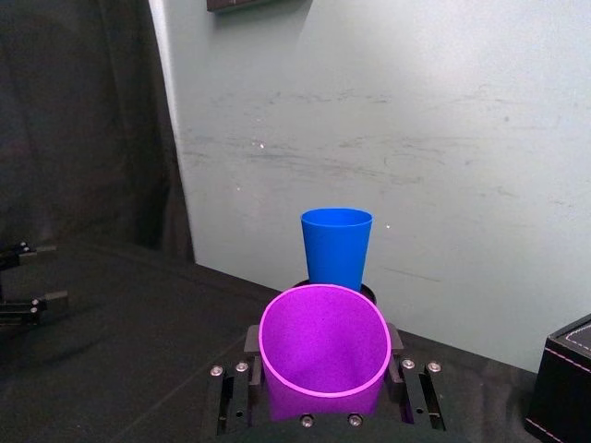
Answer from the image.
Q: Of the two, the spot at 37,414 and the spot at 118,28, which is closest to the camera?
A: The spot at 37,414
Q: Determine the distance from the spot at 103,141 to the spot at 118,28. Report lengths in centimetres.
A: Around 27.0 centimetres
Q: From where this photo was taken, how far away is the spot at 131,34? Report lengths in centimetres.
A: Around 88.3 centimetres
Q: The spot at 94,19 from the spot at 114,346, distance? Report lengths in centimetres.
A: Around 74.9 centimetres
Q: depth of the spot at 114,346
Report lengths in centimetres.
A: Around 43.4 centimetres
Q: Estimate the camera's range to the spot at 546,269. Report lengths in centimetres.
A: Around 58.3 centimetres
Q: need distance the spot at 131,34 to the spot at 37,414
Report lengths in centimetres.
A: Around 85.7 centimetres
